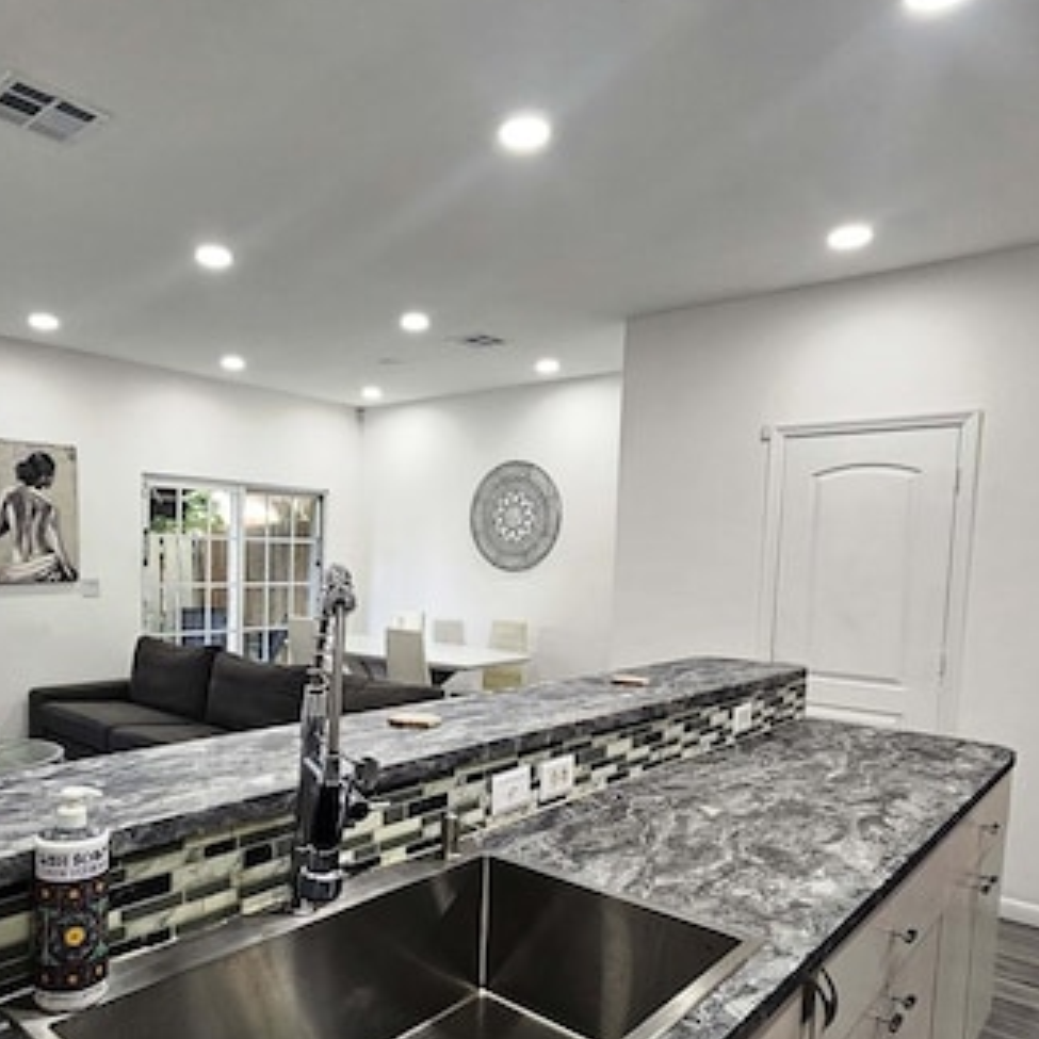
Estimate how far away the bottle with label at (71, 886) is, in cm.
87.7
